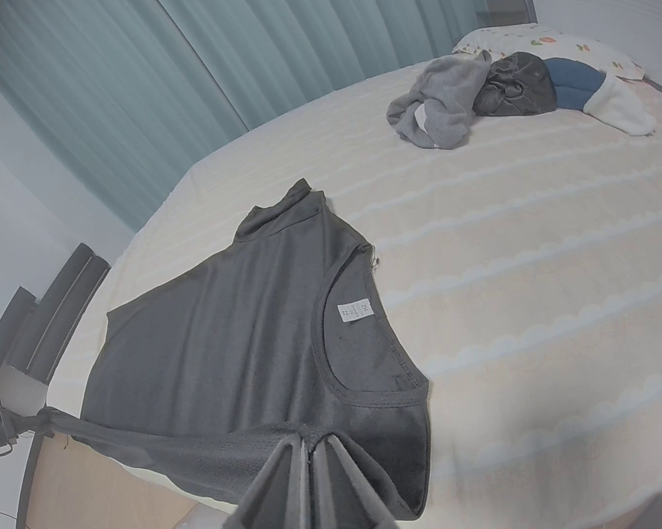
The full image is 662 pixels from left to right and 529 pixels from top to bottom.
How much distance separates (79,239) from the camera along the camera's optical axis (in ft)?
5.63

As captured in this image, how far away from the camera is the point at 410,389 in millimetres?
176

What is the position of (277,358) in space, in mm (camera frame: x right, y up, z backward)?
(-53, -95, -239)

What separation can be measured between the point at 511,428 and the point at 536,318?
0.09 m

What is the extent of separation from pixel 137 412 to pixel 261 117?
1.69 meters

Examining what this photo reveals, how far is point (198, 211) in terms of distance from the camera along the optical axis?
696 millimetres

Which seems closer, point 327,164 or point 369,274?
point 369,274

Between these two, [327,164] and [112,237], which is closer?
[327,164]

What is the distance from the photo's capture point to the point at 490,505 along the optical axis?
10.6cm

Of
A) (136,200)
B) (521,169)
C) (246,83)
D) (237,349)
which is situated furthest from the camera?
(136,200)

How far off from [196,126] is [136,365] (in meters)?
1.77

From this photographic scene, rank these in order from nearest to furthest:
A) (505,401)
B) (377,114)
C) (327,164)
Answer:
(505,401)
(327,164)
(377,114)

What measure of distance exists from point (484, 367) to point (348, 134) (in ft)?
1.93

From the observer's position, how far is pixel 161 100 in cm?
137.1

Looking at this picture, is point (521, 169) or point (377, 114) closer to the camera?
point (521, 169)

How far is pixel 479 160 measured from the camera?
0.35 metres

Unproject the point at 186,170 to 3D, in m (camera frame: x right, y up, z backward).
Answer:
(-1.126, 0.787, -1.790)

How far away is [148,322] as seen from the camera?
1.285 feet

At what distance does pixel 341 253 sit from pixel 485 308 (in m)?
0.17

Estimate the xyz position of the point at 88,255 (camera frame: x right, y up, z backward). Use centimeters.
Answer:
(-214.8, 17.0, -166.7)

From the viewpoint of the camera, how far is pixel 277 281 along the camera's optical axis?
315 mm

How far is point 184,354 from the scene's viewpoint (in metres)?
0.30

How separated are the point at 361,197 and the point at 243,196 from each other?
337 millimetres
